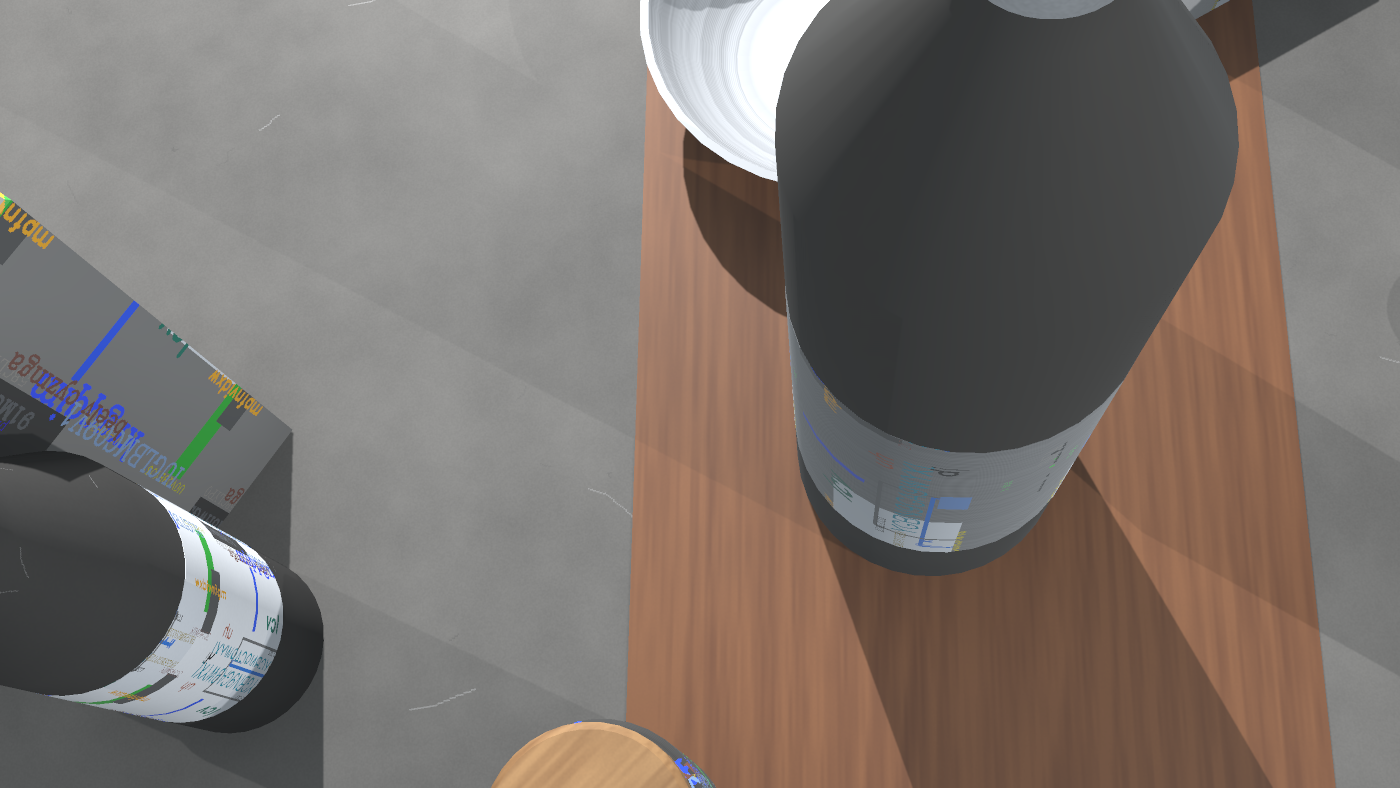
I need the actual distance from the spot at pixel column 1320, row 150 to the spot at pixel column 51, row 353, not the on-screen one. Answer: 42.1 cm
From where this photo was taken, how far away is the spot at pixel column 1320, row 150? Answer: 53.0 cm
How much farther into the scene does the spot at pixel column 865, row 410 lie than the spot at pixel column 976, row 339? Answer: 7.0 cm
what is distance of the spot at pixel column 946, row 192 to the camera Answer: 25.5 cm
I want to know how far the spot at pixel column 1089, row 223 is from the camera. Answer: 25.6 cm
